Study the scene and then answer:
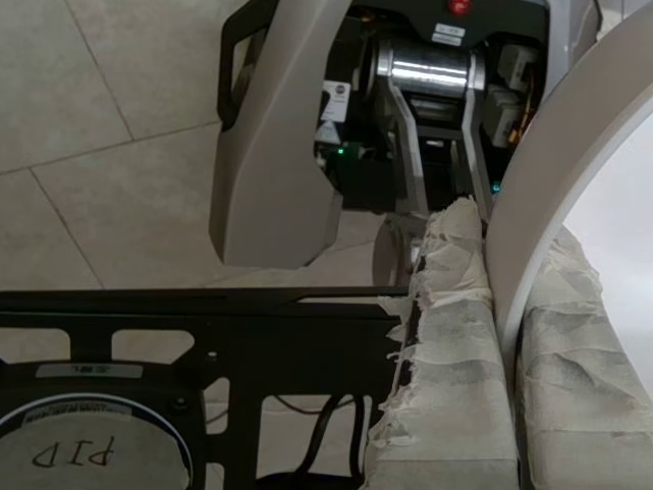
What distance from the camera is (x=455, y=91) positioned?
944 mm

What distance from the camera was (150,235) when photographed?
133.2 centimetres

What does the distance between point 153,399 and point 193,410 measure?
0.060 feet

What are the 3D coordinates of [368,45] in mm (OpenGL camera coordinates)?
(61, 280, -945)

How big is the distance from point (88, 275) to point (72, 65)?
1.371 ft

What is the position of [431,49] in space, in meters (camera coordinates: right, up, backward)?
(0.149, 0.275, -0.933)

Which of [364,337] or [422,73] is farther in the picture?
[422,73]

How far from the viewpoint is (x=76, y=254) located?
4.410 feet

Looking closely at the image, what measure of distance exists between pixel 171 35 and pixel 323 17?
344mm

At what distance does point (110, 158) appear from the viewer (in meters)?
1.24

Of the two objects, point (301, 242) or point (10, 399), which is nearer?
point (10, 399)

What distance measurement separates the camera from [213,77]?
3.829ft

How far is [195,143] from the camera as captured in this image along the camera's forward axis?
4.043 ft

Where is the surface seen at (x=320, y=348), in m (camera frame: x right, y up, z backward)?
(-0.002, -0.051, -0.326)

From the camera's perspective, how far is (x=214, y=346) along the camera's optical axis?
323 millimetres

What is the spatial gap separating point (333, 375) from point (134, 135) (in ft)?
3.20

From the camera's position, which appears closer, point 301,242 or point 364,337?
point 364,337

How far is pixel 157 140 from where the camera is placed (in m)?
1.22

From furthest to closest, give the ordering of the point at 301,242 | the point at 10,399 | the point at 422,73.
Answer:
the point at 301,242
the point at 422,73
the point at 10,399

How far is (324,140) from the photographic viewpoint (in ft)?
3.30

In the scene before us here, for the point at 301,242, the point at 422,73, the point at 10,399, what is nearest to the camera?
the point at 10,399

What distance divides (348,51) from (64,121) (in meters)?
0.53
